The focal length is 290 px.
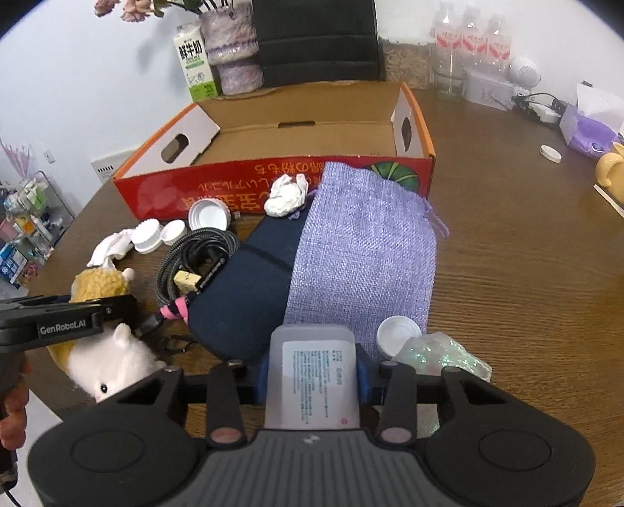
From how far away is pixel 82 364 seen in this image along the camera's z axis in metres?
0.154

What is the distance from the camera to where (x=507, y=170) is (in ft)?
0.993

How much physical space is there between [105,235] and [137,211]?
88 mm

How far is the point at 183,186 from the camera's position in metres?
0.256

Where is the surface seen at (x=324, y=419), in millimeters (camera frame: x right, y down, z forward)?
(4, 51, 99)

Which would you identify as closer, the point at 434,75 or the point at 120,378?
the point at 120,378

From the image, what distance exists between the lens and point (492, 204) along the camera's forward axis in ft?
0.872

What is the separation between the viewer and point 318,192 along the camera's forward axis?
205mm

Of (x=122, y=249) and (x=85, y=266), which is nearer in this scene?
(x=122, y=249)

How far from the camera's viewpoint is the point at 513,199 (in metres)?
0.269

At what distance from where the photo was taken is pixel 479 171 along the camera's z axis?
0.304m

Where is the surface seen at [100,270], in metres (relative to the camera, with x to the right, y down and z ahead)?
(-0.188, -0.010, 0.206)

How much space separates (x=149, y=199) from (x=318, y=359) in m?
0.272

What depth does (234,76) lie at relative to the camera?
0.547 metres

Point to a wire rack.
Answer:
[27, 226]

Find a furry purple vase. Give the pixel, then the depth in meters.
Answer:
(230,43), 0.464 meters

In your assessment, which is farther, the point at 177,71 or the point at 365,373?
the point at 177,71

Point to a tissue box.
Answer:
(589, 125)

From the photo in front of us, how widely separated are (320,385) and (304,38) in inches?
25.54

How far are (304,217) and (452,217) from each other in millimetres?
151
